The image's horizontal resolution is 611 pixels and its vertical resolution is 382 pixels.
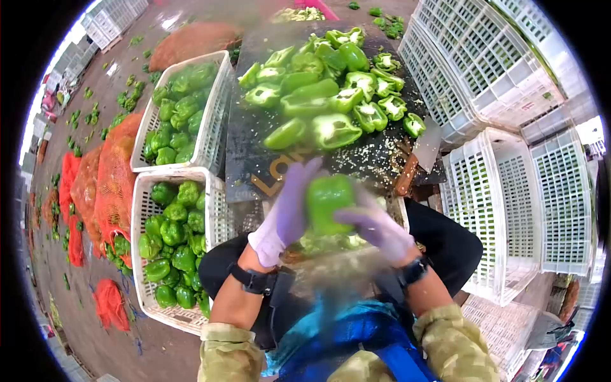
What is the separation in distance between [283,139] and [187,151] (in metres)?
0.413

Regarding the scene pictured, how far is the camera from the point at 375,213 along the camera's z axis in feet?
0.926

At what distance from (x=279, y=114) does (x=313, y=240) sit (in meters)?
0.365

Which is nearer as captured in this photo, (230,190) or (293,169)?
(293,169)

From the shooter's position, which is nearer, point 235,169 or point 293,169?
point 293,169

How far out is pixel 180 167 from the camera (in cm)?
47.9

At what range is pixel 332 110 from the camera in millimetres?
445

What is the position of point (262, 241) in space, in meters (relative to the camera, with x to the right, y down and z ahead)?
(-0.071, 0.054, 0.274)

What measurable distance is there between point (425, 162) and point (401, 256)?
0.323 meters

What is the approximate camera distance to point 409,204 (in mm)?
630

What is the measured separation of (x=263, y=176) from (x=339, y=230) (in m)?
0.257

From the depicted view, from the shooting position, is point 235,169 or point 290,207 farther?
point 235,169

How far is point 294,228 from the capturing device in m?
0.298

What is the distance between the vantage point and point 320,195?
0.922 ft

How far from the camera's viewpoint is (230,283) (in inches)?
10.35

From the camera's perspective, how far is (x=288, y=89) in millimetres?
467

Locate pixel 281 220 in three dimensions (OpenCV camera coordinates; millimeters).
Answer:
(-43, 23, 276)

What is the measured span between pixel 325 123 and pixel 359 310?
16.73 inches

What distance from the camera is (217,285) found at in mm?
281

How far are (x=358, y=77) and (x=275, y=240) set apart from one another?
460 mm

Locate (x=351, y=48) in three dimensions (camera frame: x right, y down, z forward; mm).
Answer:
(119, -466, 440)
